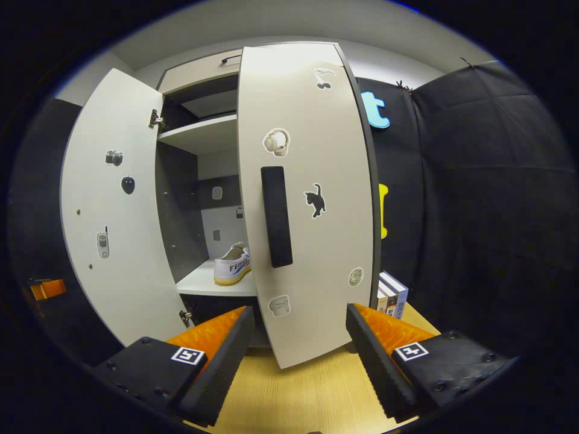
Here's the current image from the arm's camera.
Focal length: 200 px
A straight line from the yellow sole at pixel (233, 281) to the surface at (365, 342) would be 16.1 in long.
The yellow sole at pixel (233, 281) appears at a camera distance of 17.2 in.
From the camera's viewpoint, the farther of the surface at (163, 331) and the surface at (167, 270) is the surface at (167, 270).
